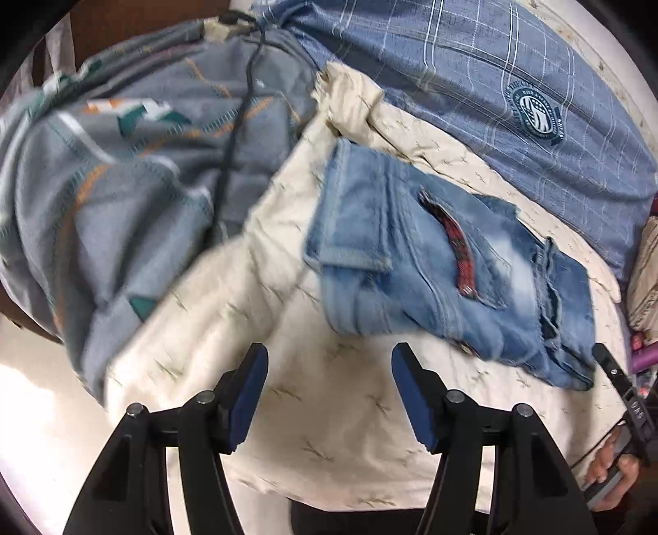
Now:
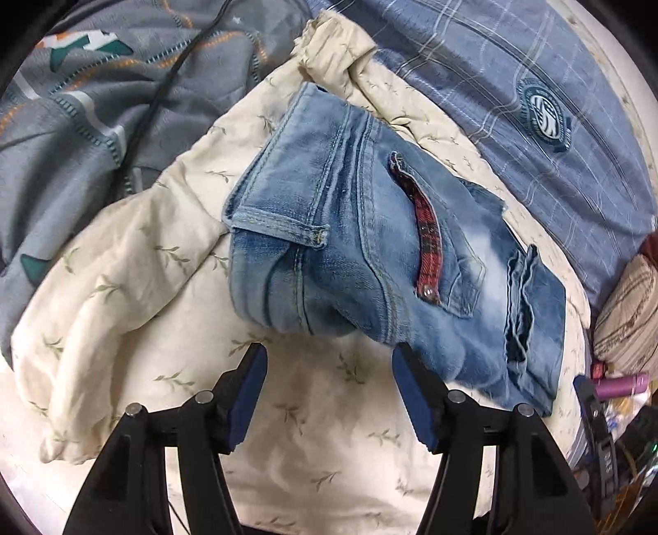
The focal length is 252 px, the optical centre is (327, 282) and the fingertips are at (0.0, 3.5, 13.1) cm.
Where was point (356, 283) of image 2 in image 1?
[415, 292]
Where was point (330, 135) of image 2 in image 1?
[371, 182]
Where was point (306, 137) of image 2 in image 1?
[355, 187]
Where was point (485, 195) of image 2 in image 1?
[500, 204]
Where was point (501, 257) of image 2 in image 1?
[523, 254]
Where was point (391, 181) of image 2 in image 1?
[423, 210]
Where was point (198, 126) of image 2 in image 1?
[259, 184]
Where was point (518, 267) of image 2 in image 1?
[539, 259]
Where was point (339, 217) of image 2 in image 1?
[395, 245]
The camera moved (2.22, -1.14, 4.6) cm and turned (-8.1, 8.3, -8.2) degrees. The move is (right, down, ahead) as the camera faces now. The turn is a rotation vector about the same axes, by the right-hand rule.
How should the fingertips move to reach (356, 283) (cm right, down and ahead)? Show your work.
In image 1: (415, 292)
Lens distortion: too large to triangulate
Depth ≈ 12.1 cm
Right of the camera = (x − centre x) × depth ÷ focal length = (356 − 327) × 12.1 ÷ 252 = 1.4 cm
Down from the camera = (y − centre y) × depth ÷ focal length = (283 − 282) × 12.1 ÷ 252 = 0.0 cm
From the fingertips = (right, down, depth) − fingertips = (1.4, 0.0, 12.1) − (0.0, 3.5, 13.1) = (1.4, -3.5, -1.0) cm
If I closed now, would that point be between the fingertips? no
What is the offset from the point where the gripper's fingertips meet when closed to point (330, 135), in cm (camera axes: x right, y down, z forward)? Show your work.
In image 1: (371, 182)
Lens distortion: too large to triangulate
Depth ≈ 14.9 cm
Right of the camera ≈ 0.1 cm
Down from the camera ≈ -9.9 cm
From the fingertips = (right, down, depth) − fingertips = (0.1, -9.9, 14.9) − (0.0, 3.5, 13.1) = (0.1, -13.4, 1.8) cm
If I closed now, would that point be between the fingertips? no
